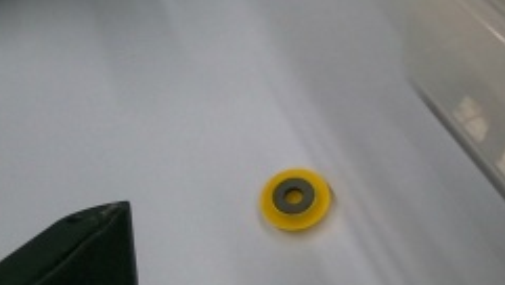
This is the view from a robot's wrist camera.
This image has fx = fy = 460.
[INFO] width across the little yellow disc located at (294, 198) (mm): 29
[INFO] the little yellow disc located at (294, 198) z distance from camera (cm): 19.4
